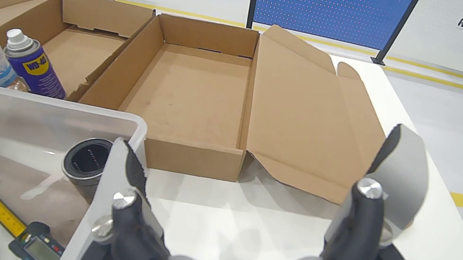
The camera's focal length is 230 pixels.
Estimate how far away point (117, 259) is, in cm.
6.5
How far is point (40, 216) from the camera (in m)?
0.236
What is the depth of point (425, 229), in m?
0.304
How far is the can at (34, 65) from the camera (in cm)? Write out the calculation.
Physical size ≈ 4.3 cm
Edge pixels: (17, 74), (48, 58)
Apparent size = sqrt((48 - 17)^2 + (74 - 58)^2) = 35 px
Distance = focal length * physical size / apparent size = 230 * 4.3 / 35 = 28.3 cm
